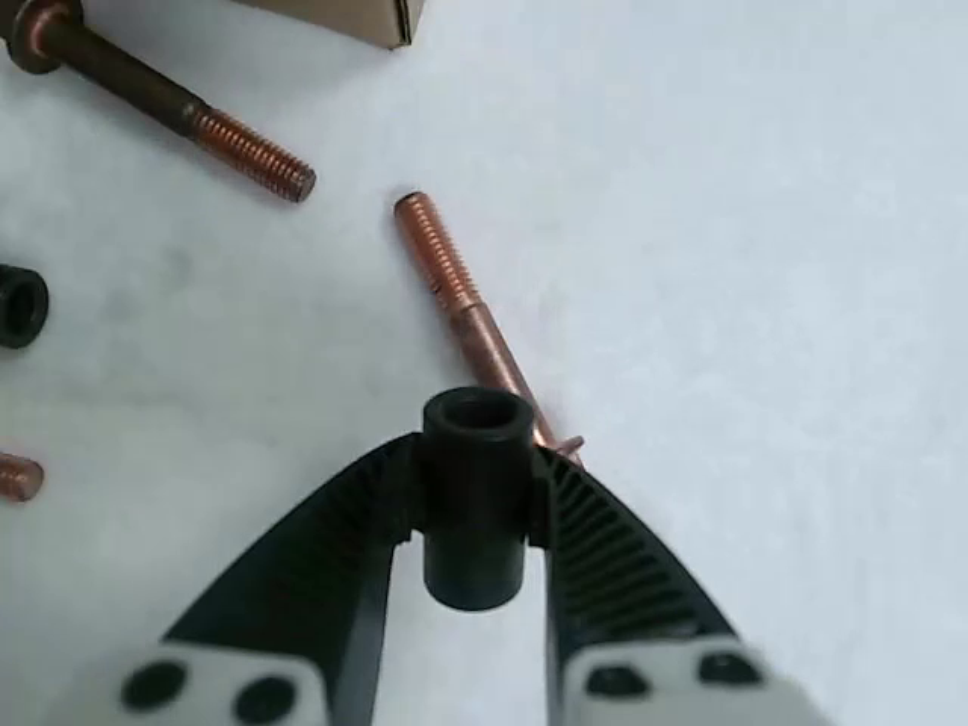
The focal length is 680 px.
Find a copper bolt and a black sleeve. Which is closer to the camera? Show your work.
Copper bolt: pixel (454, 288), depth ~ 15.4 cm
Black sleeve: pixel (475, 567), depth ~ 12.5 cm
Compare the depths: 12.5 < 15.4
Closer to the camera: black sleeve
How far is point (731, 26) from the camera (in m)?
0.17
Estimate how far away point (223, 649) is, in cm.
7.9
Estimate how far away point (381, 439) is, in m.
0.16
